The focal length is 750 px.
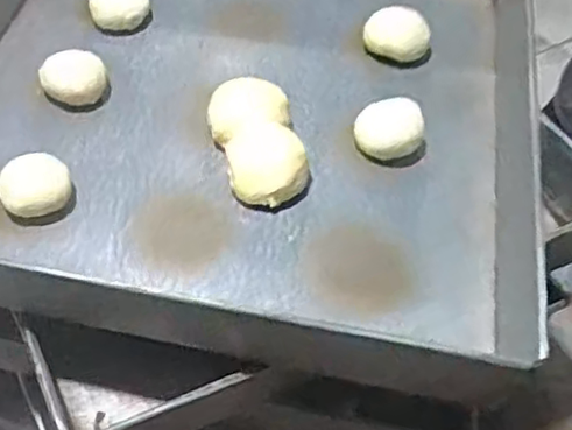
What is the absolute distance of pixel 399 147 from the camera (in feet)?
1.924

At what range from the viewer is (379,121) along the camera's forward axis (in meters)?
0.602

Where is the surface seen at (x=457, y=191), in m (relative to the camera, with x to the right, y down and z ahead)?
(0.125, -0.016, 0.588)

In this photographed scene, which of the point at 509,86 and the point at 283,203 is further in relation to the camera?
the point at 509,86

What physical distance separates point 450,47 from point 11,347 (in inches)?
17.66

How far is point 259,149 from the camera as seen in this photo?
0.566m

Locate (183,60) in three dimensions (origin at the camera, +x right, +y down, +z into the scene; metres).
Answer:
(-0.090, -0.135, 0.658)

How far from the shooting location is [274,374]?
1.564ft

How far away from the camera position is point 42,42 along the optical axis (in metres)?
0.646

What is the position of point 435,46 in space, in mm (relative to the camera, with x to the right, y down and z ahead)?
(125, -145, 690)

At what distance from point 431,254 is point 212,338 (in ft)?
0.582

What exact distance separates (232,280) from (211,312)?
0.298ft

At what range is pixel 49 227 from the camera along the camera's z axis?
523mm

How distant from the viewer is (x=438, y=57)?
2.255 ft

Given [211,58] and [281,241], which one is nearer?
[281,241]

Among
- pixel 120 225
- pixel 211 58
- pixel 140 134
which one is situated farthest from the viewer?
pixel 211 58

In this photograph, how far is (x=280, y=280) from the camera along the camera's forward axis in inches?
20.59

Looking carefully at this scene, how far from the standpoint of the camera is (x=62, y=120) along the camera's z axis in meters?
0.591

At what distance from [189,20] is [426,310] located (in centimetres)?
35.4

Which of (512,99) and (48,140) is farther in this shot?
(512,99)

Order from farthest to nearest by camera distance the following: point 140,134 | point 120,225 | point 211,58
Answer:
point 211,58, point 140,134, point 120,225

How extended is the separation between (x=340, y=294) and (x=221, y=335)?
10.6 cm

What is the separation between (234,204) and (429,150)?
16.2 centimetres
